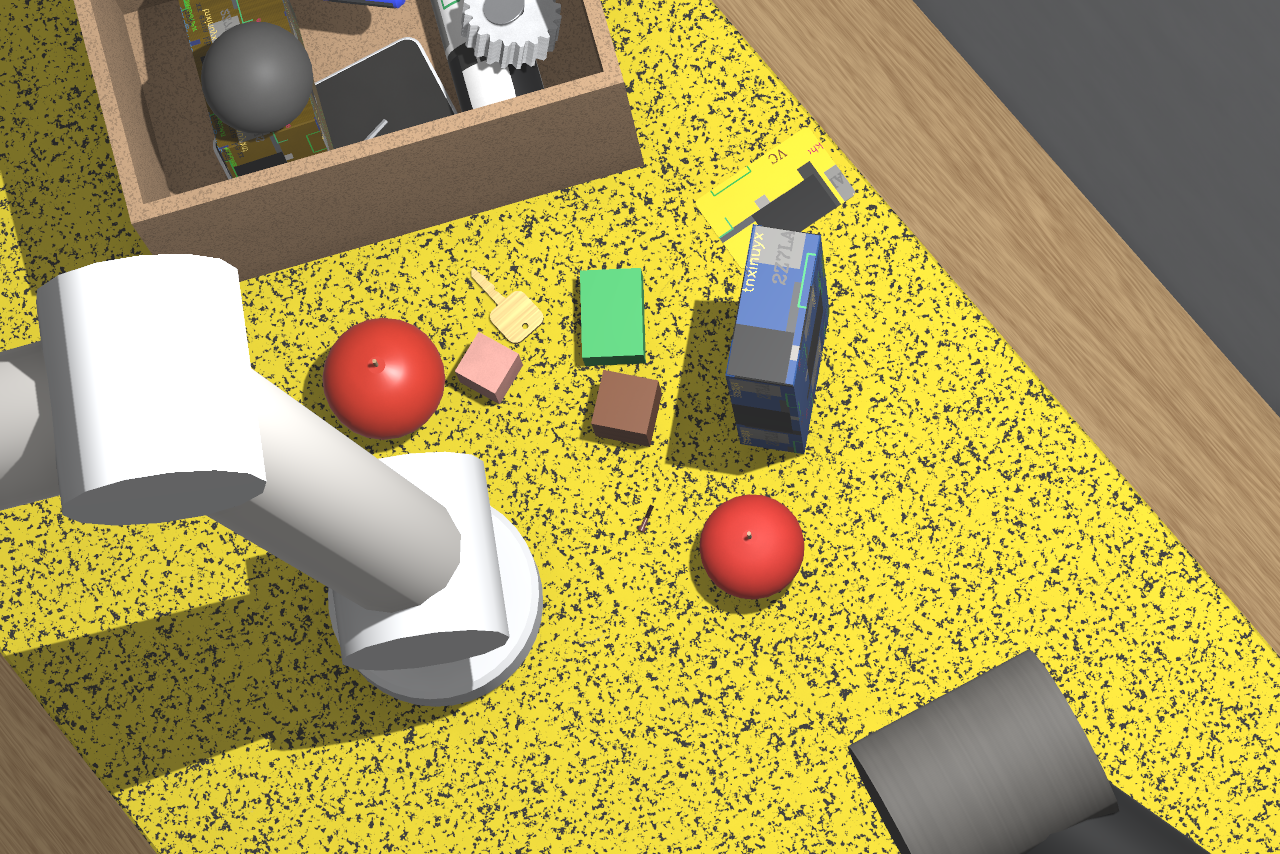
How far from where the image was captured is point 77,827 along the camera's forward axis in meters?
3.428

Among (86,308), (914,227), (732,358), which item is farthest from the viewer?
(914,227)

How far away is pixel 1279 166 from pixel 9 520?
899 mm

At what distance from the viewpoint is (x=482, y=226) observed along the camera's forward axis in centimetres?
267.1

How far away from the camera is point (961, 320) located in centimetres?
263.6

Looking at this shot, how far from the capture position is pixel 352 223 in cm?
262.4

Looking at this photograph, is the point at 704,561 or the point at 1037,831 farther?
the point at 704,561

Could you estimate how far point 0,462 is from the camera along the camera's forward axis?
6.715 feet

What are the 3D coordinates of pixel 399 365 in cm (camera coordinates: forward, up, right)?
(258.5, 3.7, -14.5)

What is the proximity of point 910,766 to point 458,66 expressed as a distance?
0.724 meters

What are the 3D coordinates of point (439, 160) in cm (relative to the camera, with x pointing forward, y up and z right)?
(255.3, 15.9, -11.9)

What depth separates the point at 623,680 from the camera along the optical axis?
259.9 centimetres

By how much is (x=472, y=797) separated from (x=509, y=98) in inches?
16.84

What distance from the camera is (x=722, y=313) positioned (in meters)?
2.648

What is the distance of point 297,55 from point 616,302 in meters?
0.253

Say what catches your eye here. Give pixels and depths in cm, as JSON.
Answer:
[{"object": "gear", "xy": [514, 35], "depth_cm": 260.5}, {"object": "cube", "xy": [626, 408], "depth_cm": 260.3}]

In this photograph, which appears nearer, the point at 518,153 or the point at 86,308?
the point at 86,308

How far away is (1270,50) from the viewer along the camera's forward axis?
108.12 inches
